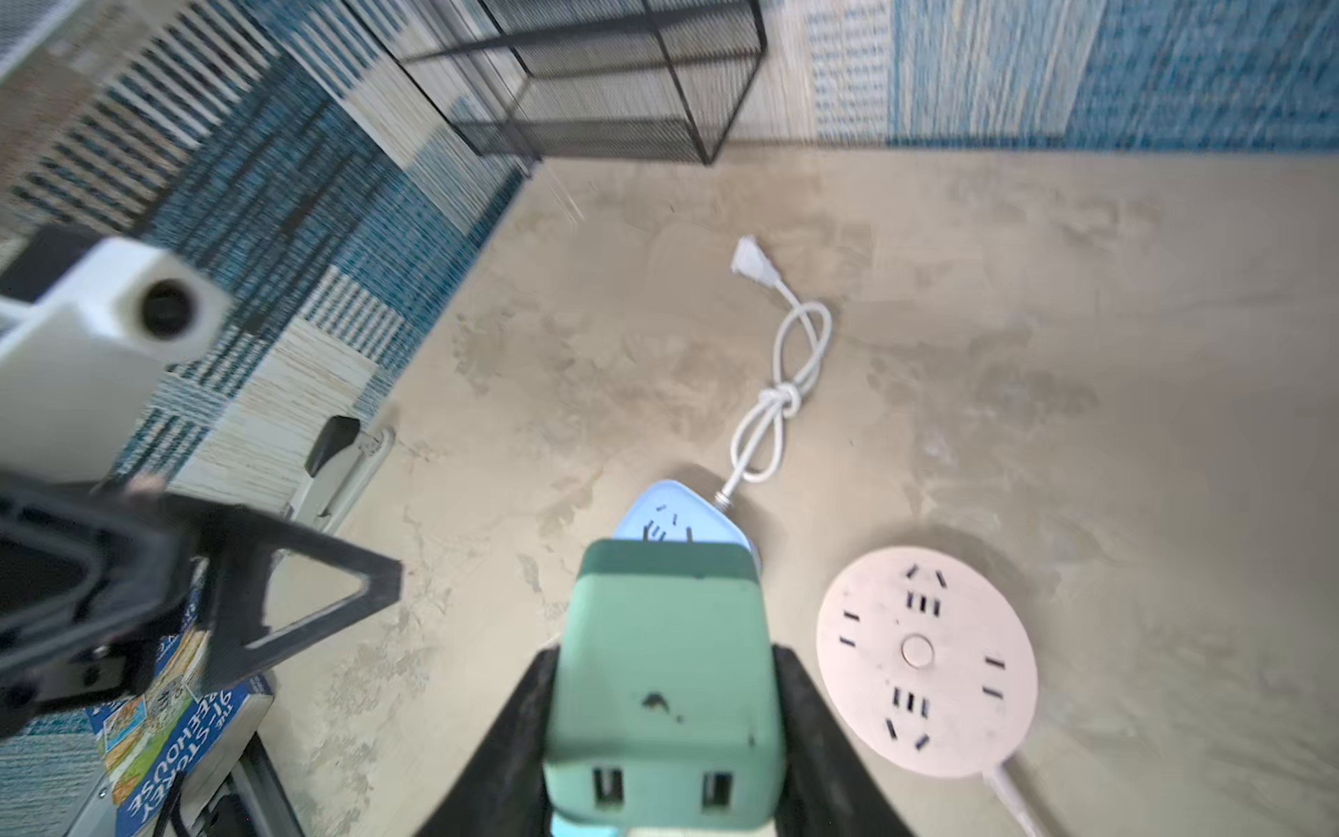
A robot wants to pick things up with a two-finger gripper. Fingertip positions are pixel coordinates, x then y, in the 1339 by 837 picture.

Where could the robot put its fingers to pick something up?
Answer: [[745, 348], [854, 368]]

